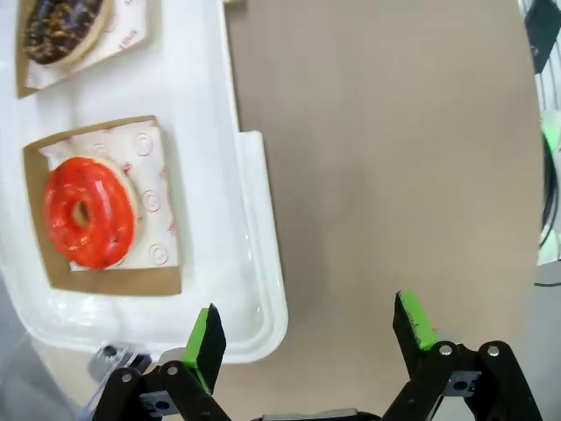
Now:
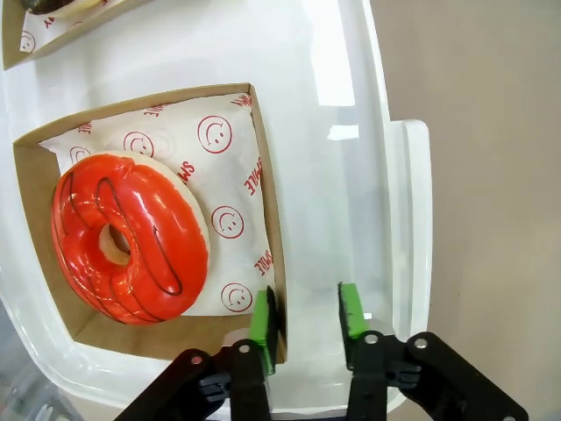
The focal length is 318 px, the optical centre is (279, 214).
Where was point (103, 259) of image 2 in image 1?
[74, 223]
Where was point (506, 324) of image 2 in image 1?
[377, 291]
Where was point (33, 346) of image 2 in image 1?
[21, 303]
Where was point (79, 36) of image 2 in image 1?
[65, 79]
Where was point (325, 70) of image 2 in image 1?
[206, 103]
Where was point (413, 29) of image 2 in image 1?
[269, 68]
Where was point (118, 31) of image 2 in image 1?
[89, 78]
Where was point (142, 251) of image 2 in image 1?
[96, 214]
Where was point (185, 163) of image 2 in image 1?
[127, 163]
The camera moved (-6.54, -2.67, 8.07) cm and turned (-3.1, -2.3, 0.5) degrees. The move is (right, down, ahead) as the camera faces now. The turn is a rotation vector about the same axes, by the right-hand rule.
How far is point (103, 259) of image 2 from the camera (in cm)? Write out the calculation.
Same point in image 1: (74, 223)
Lens distortion: too large to triangulate
Estimated depth ≈ 14.3 cm
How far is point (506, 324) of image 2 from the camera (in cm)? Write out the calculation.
Same point in image 1: (377, 291)
Lens distortion: too large to triangulate
Estimated depth ≈ 17.3 cm
